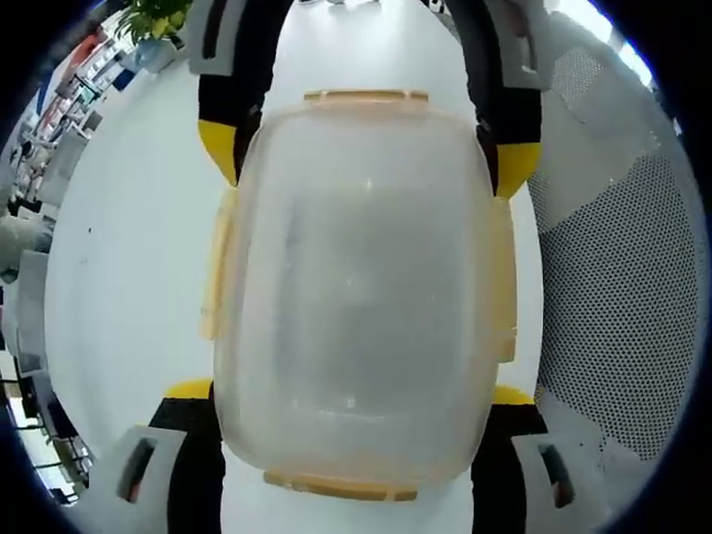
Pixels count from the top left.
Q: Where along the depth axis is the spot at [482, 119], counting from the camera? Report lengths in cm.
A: Approximately 6.1 centimetres.
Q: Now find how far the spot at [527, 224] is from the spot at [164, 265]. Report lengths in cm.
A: 31.3 centimetres
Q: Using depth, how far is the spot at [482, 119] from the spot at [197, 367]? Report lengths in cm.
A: roughly 23.1 centimetres
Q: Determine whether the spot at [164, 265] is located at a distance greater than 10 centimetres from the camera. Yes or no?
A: yes
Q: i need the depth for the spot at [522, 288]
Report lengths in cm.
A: Close to 13.8 centimetres.
